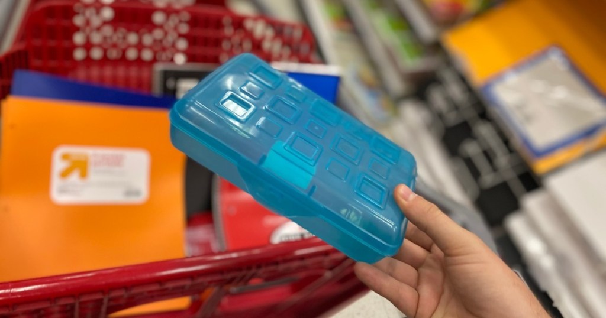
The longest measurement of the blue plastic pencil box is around 18.5 centimetres.
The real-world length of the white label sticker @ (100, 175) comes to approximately 10.5 centimetres.
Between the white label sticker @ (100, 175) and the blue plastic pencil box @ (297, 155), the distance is 32.1 centimetres.
